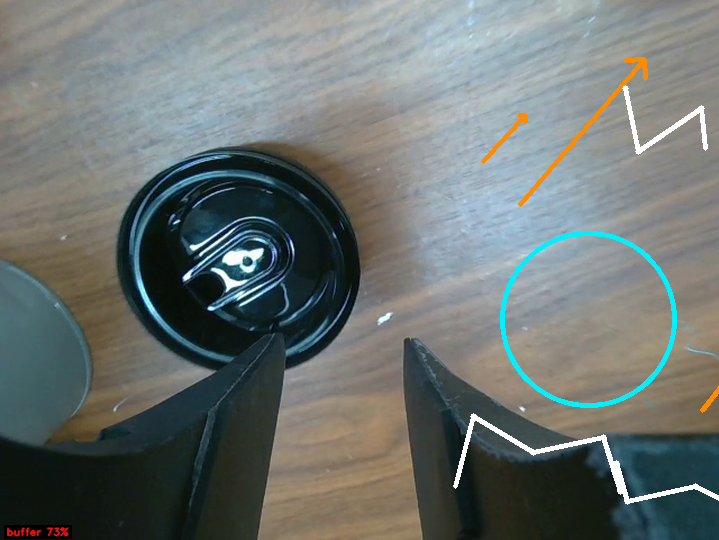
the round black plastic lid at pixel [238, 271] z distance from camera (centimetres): 18
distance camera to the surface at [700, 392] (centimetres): 22
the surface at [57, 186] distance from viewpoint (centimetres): 19
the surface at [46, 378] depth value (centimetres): 19
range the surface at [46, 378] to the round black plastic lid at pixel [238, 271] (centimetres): 10
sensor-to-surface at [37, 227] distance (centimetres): 20
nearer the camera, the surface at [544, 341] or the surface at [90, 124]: surface at [90, 124]
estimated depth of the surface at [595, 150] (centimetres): 18
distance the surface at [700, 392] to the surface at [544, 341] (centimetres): 9
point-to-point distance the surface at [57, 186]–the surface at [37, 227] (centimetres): 2
